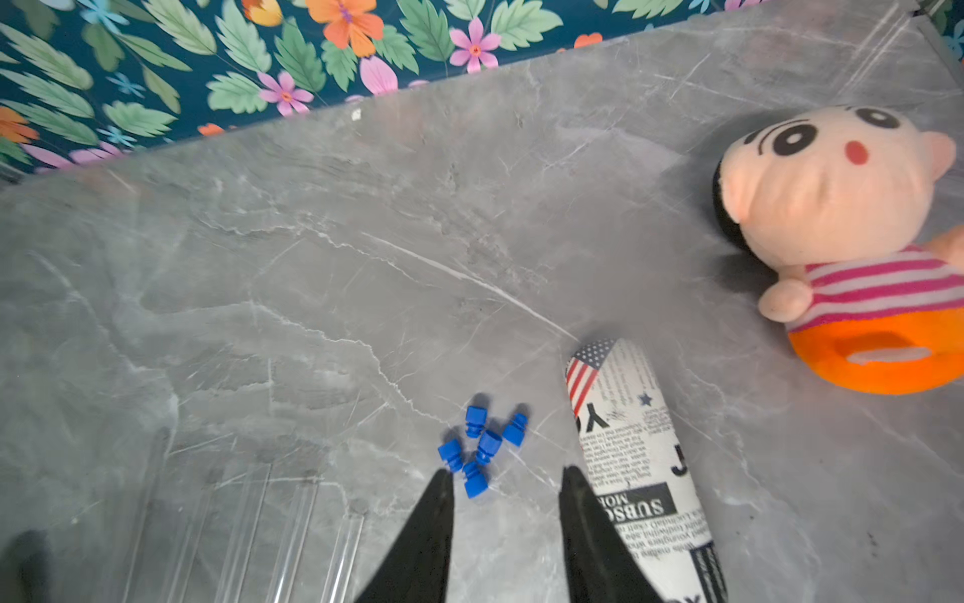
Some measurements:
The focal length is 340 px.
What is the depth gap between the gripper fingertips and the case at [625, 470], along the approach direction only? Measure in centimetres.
7.7 centimetres

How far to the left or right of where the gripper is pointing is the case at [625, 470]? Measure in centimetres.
7.7 centimetres right

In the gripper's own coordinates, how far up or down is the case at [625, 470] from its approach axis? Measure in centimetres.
9.3 centimetres down

